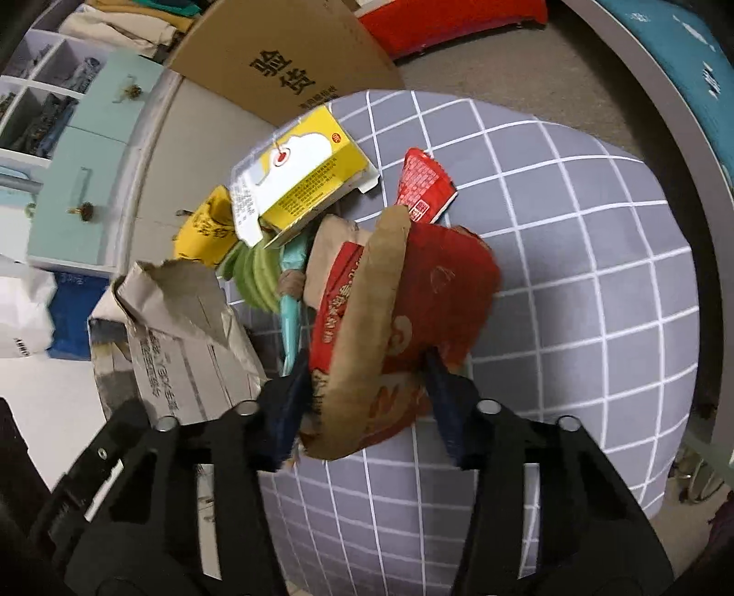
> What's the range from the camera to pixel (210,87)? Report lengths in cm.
65.2
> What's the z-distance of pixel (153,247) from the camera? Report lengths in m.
0.541
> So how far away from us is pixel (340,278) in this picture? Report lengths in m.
0.110
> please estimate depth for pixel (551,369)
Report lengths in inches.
4.7
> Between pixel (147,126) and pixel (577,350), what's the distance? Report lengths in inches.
42.2
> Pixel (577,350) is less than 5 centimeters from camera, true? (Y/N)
N
